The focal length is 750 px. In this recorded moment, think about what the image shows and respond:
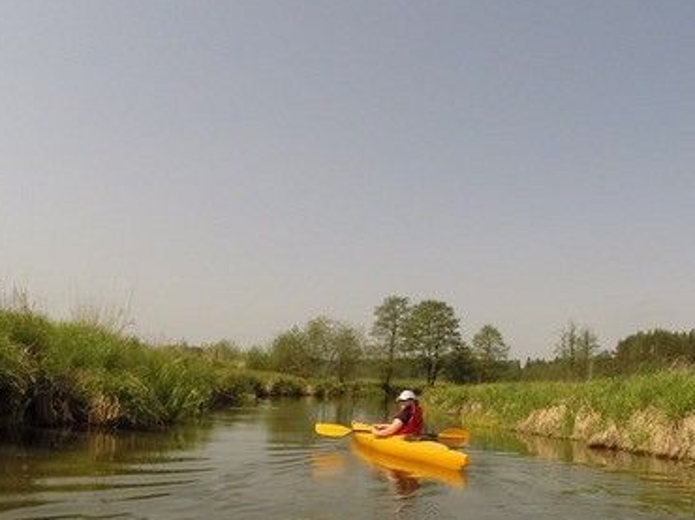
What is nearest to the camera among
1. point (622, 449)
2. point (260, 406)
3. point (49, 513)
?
point (49, 513)

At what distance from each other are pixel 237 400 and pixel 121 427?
1515 cm

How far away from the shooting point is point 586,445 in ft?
57.5

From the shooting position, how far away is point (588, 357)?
42098 mm

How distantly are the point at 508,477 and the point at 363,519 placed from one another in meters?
4.18

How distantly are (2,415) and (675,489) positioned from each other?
956cm

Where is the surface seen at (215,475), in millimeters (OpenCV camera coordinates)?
(-1700, 2806, 10038)

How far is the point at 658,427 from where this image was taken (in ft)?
48.1

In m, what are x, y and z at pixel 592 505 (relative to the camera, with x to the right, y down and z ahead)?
(2.87, 2.87, 8.80)

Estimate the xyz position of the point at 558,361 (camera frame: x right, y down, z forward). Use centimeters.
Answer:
(1288, 614, 4542)

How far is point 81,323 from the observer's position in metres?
17.1

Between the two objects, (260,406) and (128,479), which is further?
(260,406)

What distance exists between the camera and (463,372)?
70869 mm

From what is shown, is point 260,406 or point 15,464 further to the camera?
point 260,406

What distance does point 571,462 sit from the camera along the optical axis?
45.0ft

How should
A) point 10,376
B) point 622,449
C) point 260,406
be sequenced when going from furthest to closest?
point 260,406, point 622,449, point 10,376

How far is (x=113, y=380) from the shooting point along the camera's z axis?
1487 centimetres

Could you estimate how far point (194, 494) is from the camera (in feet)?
28.1

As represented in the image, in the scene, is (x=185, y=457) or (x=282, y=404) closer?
(x=185, y=457)

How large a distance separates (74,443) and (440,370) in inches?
2416

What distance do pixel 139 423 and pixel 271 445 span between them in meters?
2.99

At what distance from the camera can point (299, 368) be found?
2097 inches

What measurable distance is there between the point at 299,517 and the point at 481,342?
67200 mm
